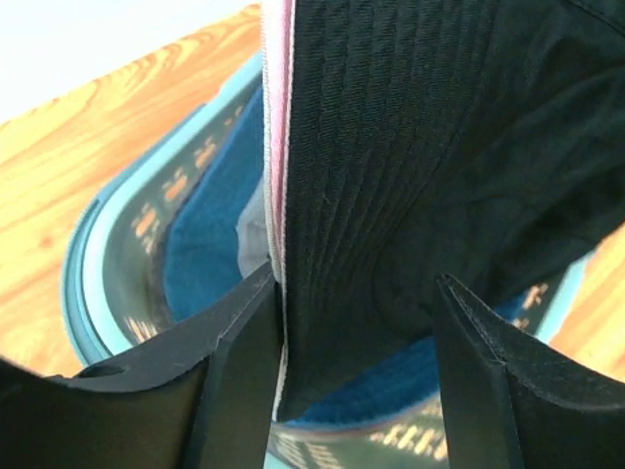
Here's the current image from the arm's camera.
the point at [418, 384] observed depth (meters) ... 0.276
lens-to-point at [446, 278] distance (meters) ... 0.135
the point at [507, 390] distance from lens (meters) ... 0.073
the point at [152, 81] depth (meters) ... 0.434
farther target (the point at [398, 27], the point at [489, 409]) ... point at [398, 27]
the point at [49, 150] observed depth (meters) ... 0.403
